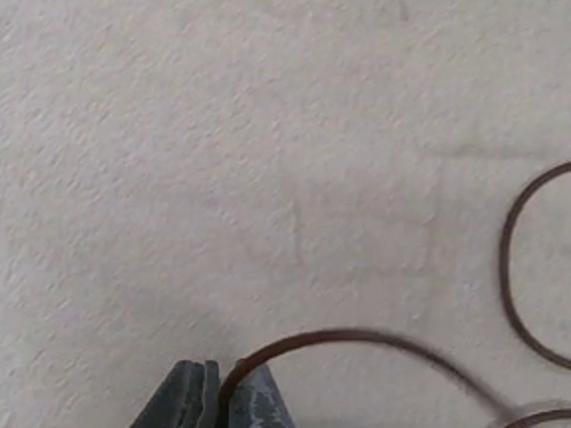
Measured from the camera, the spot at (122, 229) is 15.3 centimeters away.
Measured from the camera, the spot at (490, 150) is 17.3 centimeters away.
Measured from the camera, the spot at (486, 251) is 17.0 centimeters away.
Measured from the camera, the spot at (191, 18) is 16.2 centimeters away.
